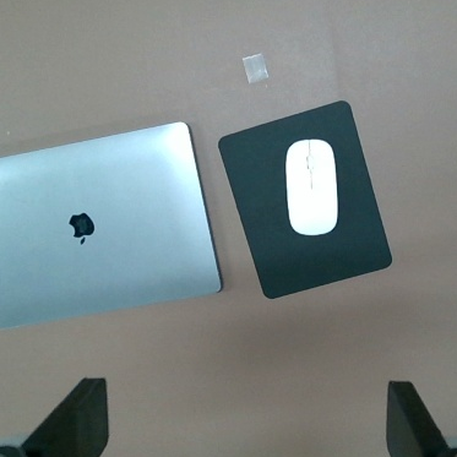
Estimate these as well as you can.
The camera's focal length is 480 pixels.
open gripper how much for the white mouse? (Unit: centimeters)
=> approximately 5.8cm
